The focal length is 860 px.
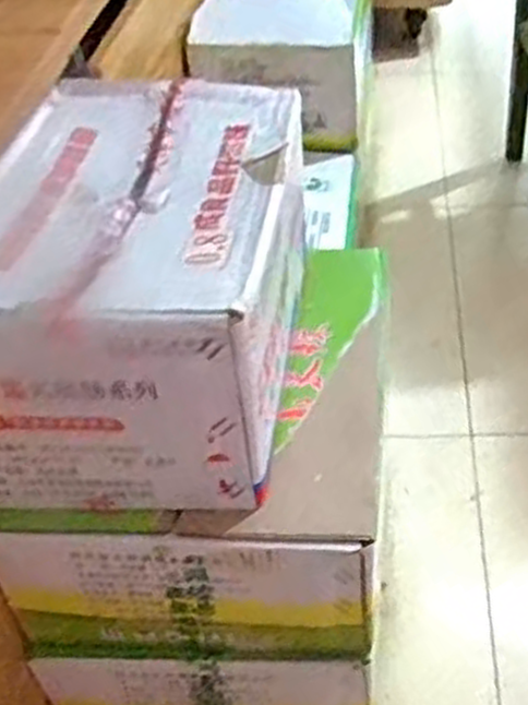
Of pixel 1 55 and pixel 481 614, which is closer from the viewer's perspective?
pixel 481 614

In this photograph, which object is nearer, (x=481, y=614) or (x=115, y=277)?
(x=115, y=277)

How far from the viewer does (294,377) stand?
775mm

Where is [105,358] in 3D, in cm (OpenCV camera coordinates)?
(-9.7, 0.8, 57.2)

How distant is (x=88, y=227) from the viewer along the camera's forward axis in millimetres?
664

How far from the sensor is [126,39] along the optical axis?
115.2cm

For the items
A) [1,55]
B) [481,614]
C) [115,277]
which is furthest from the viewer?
[1,55]

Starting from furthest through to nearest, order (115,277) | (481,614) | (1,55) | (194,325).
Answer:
(1,55), (481,614), (115,277), (194,325)

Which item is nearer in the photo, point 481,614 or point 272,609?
point 272,609

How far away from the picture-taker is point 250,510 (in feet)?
2.066

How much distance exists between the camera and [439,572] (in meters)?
0.904

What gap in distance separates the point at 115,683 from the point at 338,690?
0.653 ft

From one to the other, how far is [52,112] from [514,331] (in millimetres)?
917

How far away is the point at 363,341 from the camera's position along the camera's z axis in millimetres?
789

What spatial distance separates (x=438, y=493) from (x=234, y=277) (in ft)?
1.692

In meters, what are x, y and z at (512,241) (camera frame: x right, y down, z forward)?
(0.415, -0.177, 1.464)

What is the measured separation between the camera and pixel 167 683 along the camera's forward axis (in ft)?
2.371

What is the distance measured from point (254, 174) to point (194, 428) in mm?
214

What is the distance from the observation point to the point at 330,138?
136.1 cm

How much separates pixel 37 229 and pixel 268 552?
27.6 centimetres

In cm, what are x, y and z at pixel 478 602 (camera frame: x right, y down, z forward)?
(22.7, 26.4, 86.5)

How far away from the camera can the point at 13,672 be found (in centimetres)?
70.5

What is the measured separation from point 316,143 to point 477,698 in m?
0.871
